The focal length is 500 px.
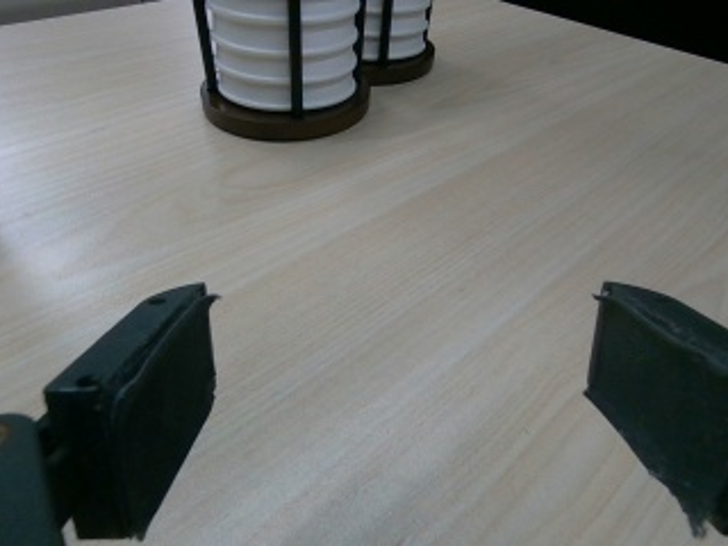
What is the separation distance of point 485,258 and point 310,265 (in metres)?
0.077

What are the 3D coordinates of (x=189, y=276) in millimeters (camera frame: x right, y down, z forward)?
(-71, 1, 202)

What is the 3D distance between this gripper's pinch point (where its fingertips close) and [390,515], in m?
0.063

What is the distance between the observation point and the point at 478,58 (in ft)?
1.321

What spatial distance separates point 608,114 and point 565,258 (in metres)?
0.168

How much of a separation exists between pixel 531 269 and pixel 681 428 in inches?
5.67

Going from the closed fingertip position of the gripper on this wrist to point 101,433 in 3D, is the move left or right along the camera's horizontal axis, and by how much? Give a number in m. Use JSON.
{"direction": "left", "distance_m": 0.043}

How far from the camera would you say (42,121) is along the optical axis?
0.965ft

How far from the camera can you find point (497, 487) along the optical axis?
14.2 cm

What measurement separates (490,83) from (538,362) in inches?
10.08

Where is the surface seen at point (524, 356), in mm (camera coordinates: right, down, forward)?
(58, 30, 179)

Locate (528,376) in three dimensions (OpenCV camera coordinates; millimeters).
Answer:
(58, 36, 172)

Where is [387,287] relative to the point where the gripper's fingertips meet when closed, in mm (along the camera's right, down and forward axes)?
(0, -2, 88)

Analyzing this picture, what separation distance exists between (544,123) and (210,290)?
23.8cm

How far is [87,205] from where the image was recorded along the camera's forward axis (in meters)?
0.234

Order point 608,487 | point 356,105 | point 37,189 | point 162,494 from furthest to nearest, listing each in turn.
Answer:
point 356,105
point 37,189
point 608,487
point 162,494

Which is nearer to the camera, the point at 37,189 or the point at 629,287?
the point at 629,287

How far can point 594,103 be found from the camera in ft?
1.127

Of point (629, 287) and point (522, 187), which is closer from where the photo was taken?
point (629, 287)

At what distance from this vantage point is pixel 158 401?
0.243ft

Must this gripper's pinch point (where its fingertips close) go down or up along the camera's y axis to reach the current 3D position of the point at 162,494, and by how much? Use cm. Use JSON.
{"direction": "down", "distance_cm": 2.7}

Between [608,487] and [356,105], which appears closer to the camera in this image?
[608,487]

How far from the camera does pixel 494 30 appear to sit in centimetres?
45.8

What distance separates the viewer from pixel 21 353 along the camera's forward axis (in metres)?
0.170

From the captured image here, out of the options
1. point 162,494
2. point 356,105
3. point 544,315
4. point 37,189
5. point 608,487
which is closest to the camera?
point 162,494

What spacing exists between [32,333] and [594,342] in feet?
0.602

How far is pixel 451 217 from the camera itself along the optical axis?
23.9 centimetres
